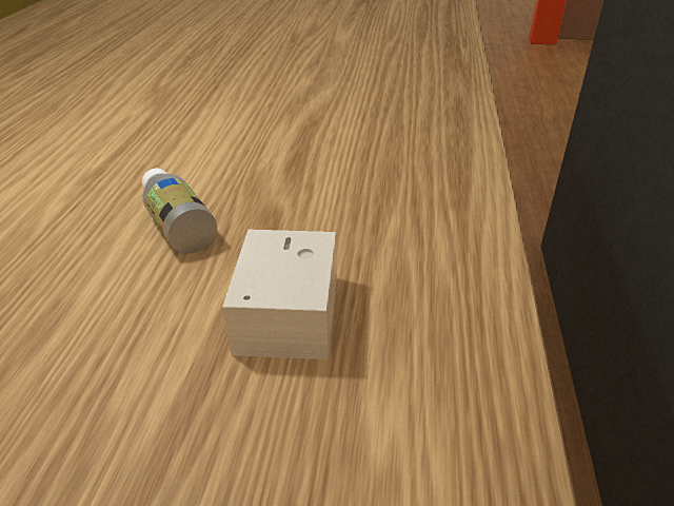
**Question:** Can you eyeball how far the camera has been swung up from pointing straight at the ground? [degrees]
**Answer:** 53

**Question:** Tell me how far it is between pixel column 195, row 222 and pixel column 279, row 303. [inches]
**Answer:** 7

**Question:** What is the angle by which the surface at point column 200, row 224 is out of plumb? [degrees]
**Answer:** 0

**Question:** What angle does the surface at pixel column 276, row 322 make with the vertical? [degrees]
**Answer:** 0

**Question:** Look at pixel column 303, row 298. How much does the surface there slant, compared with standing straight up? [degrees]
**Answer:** 90

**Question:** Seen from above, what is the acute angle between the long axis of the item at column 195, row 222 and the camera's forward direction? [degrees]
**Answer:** 31

